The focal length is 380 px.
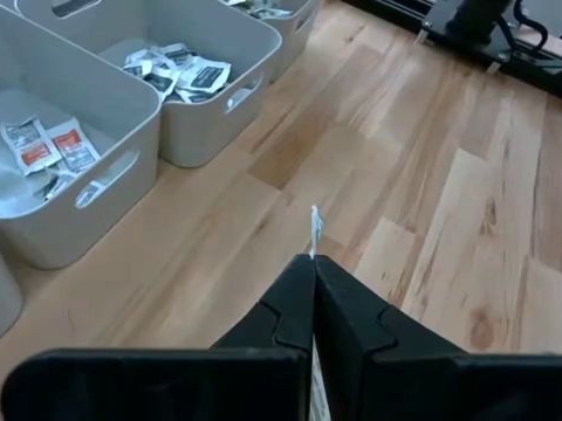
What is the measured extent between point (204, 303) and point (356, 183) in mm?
185

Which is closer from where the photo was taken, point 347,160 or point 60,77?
point 60,77

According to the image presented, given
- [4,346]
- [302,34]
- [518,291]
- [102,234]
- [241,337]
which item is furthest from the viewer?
[302,34]

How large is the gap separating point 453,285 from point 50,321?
12.05 inches

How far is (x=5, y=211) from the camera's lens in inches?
10.91

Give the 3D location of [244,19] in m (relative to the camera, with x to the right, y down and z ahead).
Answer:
(-0.034, -0.178, 0.353)

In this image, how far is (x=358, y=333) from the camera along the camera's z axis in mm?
64

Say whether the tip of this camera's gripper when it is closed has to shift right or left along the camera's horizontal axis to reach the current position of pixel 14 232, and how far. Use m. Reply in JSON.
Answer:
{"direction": "left", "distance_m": 0.156}

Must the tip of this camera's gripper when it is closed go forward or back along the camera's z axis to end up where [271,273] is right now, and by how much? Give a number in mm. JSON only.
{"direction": "forward", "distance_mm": 186}

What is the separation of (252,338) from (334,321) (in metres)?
0.02

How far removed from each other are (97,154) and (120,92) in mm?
62

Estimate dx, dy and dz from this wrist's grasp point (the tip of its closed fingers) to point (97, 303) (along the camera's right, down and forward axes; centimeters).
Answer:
(-13.4, 4.4, 14.7)

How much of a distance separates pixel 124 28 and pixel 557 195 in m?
0.50

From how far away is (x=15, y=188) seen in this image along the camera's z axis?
0.29 meters

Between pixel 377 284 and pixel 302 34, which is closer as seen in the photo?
pixel 377 284

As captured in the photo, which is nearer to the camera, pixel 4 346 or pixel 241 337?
pixel 241 337

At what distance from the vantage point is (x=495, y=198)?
39.1cm

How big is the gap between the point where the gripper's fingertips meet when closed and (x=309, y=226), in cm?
21.8

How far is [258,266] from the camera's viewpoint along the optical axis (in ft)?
0.97

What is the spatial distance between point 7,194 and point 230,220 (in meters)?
0.17

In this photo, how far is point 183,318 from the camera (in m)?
0.26

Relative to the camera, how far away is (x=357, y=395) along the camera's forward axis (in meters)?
0.06

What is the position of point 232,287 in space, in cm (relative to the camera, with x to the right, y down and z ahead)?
(-3.6, 5.7, 28.2)

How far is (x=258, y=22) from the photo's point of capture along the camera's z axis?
0.35 m

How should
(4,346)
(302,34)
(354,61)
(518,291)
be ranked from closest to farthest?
(4,346) < (518,291) < (302,34) < (354,61)

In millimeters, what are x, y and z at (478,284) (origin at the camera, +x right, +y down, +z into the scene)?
(169, 64, 325)

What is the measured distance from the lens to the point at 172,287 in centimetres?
27.3
